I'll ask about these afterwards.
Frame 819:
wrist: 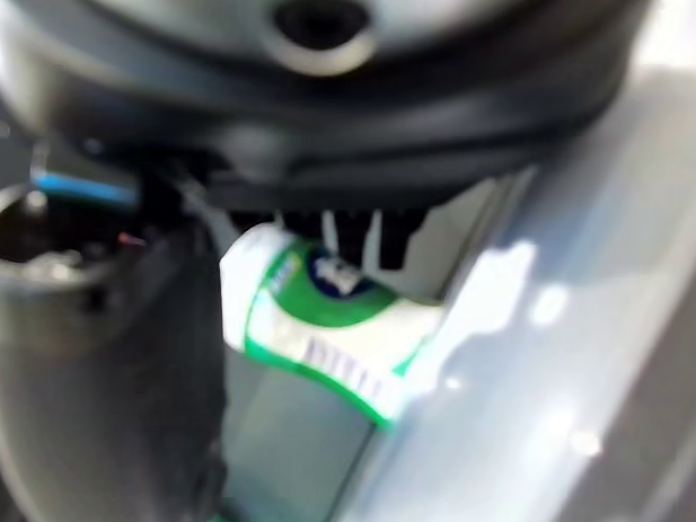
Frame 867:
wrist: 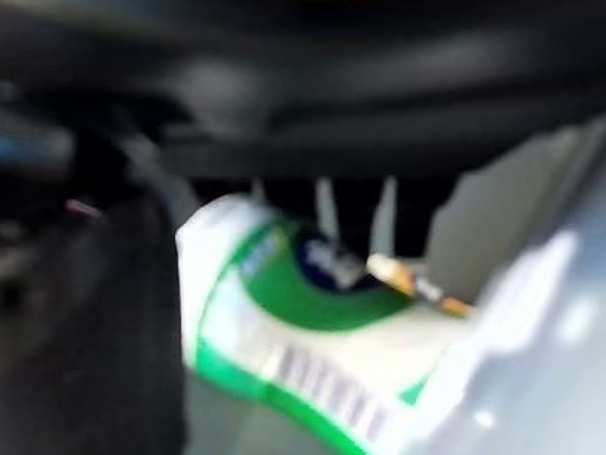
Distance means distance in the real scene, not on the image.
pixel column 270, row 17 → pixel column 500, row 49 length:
0.02 meters
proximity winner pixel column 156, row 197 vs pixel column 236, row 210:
Pixel column 156, row 197
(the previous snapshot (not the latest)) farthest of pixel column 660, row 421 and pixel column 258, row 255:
Pixel column 258, row 255
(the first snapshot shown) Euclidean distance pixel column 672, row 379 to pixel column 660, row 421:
0.01 meters
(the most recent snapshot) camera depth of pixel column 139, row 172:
0.06 meters
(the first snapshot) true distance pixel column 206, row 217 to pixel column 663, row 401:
0.10 meters
